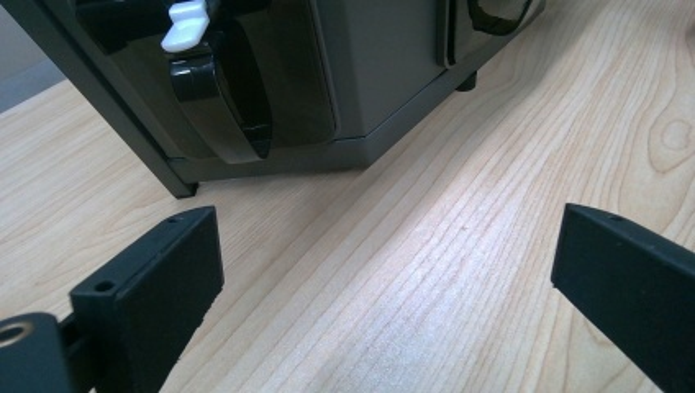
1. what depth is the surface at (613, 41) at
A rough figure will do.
~0.20 m.
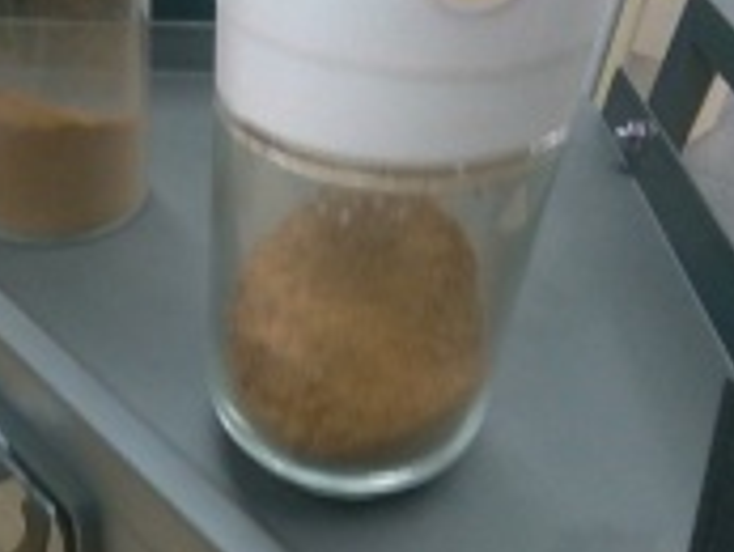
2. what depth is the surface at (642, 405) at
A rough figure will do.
~0.22 m.
